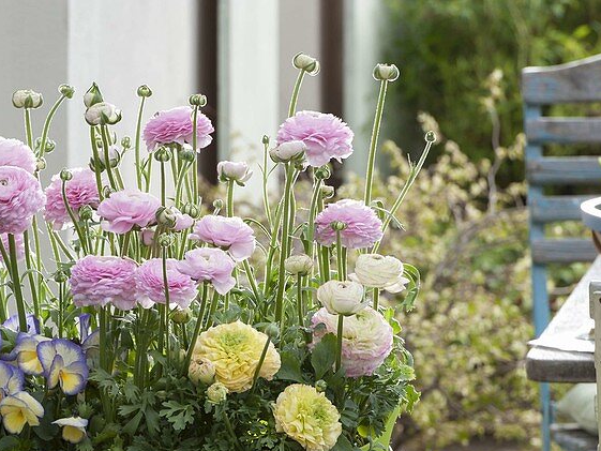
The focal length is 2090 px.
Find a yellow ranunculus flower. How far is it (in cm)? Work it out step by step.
Pixel: (237, 354)
Endpoints: (196, 341), (280, 370)
Apparent size = √((280 − 196)² + (370 − 341)²) = 89 px
Physical size ≈ 7.8 cm
Distance from the camera = focal length × physical size ÷ apparent size = 2090 × 7.8 ÷ 89 = 183.2 cm
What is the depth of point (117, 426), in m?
1.869
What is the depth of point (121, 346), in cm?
191.9
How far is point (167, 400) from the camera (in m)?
1.872
